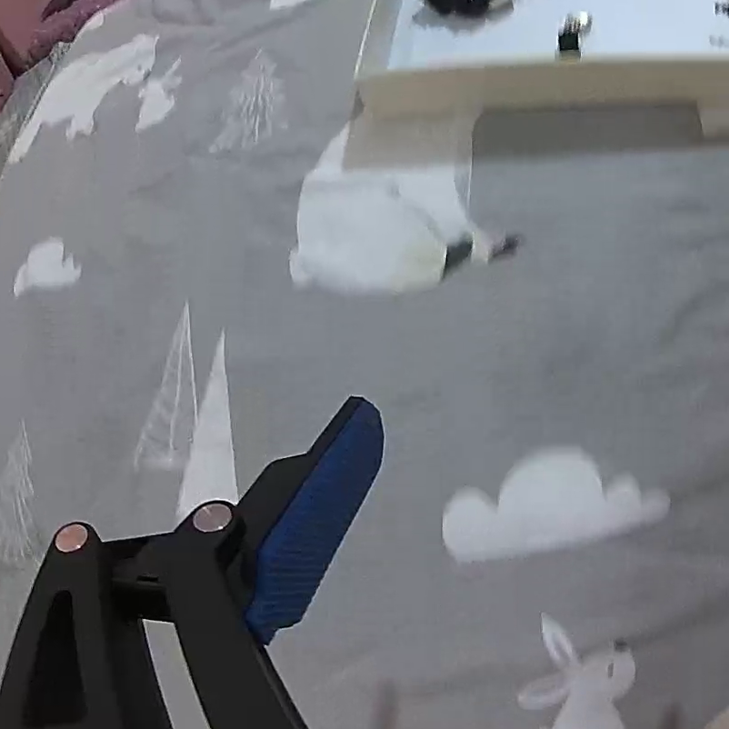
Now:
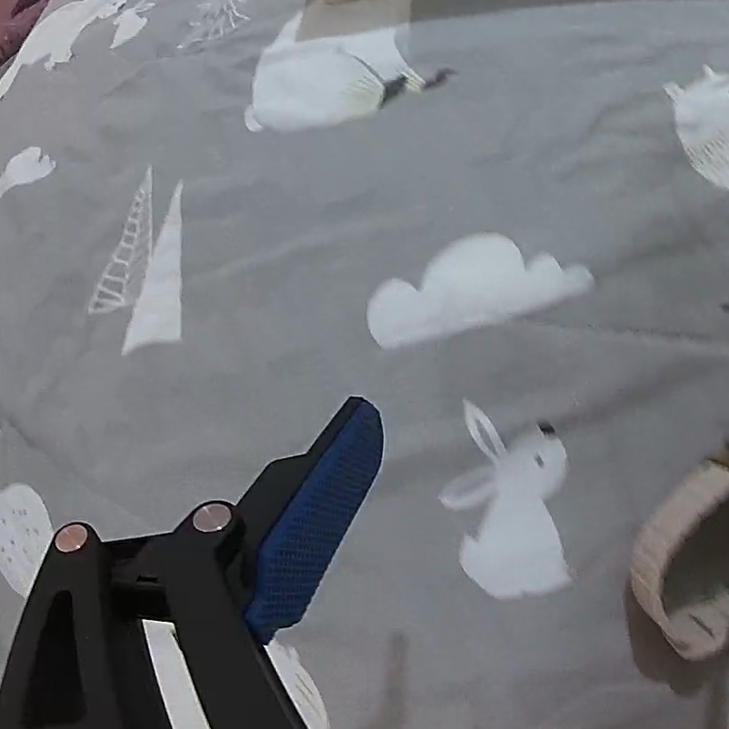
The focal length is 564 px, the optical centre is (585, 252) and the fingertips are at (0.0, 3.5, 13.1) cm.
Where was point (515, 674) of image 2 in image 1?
out of view
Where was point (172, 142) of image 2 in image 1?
[209, 278]
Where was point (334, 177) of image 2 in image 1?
[395, 362]
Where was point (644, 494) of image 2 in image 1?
[702, 696]
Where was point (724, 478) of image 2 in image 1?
out of view
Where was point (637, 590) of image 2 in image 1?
out of view
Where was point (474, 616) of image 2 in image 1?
out of view
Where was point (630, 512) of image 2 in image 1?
[688, 711]
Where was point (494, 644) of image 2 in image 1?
out of view
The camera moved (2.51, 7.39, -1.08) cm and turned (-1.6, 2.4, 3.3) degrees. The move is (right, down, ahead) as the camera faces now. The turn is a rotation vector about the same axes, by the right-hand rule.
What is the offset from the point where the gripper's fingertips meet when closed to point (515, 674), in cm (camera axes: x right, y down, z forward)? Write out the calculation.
Same point in image 1: out of view, so can't triangulate
Depth by eye ≈ 13.6 cm
Right of the camera ≈ -2.1 cm
Down from the camera ≈ 12.9 cm
Offset = (right, down, depth) - fingertips = (-2.1, 12.9, 13.6) - (0.0, 3.5, 13.1) = (-2.1, 9.4, 0.5) cm
Is that point where the fingertips would close? no
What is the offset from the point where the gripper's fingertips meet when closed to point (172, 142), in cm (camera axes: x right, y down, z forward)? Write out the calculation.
Same point in image 1: (209, 278)
Lens distortion: too large to triangulate
Depth by eye ≈ 23.0 cm
Right of the camera ≈ -21.4 cm
Down from the camera ≈ -5.7 cm
Offset = (right, down, depth) - fingertips = (-21.4, -5.7, 23.0) - (0.0, 3.5, 13.1) = (-21.4, -9.2, 9.9) cm
Is that point where the fingertips would close? no
